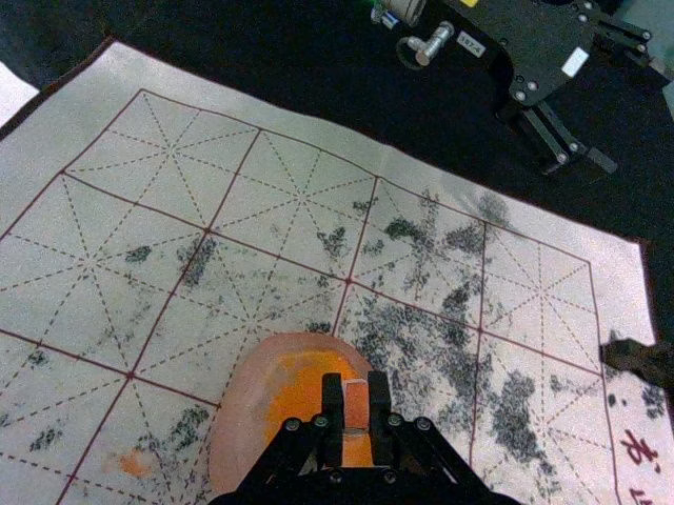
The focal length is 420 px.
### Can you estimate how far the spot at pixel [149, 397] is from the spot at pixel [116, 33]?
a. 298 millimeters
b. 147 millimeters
a. 298 millimeters

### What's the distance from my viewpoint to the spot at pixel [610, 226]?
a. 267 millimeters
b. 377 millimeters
b. 377 millimeters

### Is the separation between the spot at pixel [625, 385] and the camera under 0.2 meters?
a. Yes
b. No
b. No

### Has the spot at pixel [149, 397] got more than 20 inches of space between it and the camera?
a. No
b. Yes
a. No

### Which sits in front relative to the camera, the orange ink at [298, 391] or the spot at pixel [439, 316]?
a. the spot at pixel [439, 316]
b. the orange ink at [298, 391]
b. the orange ink at [298, 391]

